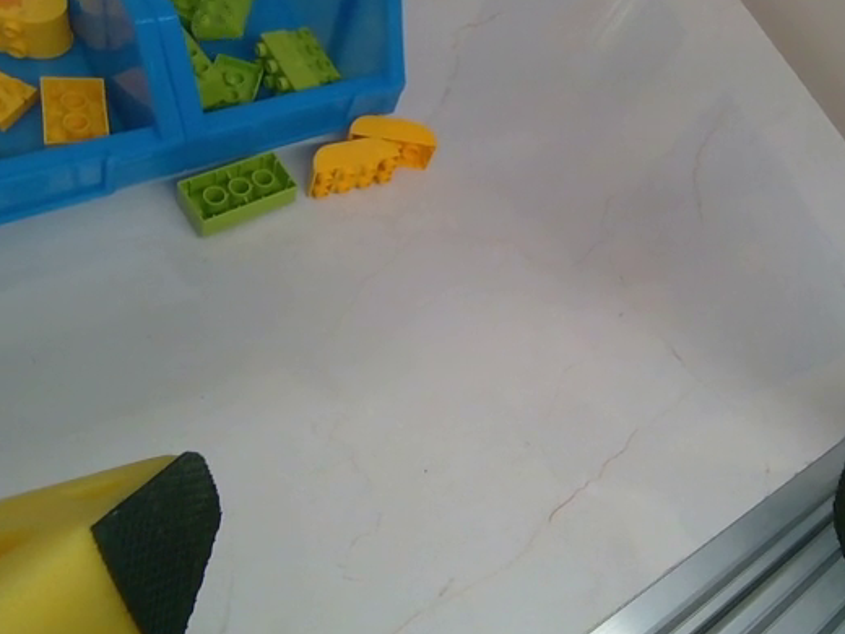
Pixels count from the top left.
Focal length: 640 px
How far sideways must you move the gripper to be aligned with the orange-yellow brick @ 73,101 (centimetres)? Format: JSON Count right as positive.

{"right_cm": -26.4}

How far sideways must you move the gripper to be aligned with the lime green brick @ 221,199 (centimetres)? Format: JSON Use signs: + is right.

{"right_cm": -18.2}

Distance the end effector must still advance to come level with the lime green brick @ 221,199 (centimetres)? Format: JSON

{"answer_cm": 29.4}

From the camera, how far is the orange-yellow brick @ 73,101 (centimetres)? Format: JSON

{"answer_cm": 37.5}

